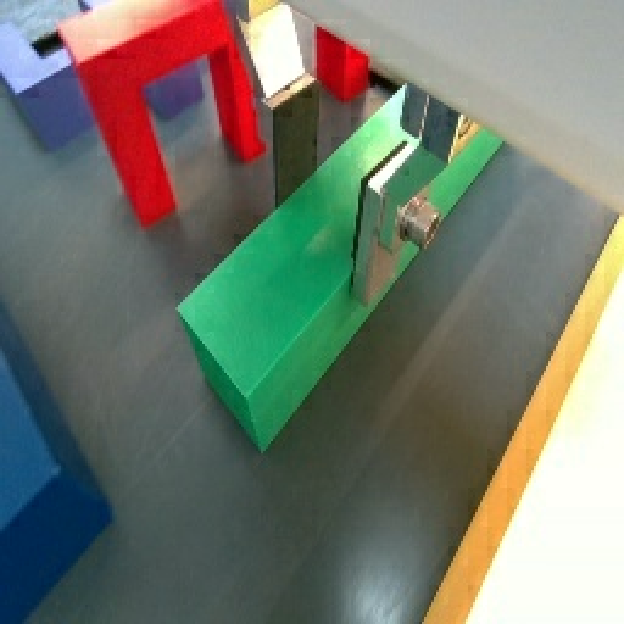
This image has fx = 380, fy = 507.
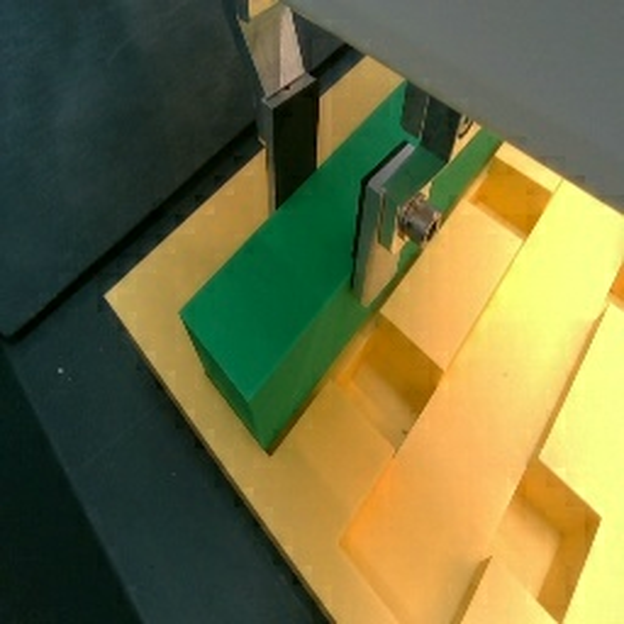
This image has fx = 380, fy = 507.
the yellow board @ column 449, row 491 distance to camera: 143 millimeters.
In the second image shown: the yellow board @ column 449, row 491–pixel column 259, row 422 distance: 75 millimeters.
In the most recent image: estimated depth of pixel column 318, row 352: 141 millimeters.
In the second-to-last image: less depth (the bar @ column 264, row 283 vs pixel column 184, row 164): The bar @ column 264, row 283.
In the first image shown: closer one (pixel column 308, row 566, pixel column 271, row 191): Pixel column 308, row 566.
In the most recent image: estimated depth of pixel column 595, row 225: 194 millimeters.
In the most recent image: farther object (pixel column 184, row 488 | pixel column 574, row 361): Pixel column 184, row 488.
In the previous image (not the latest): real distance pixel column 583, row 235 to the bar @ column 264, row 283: 160 millimeters.
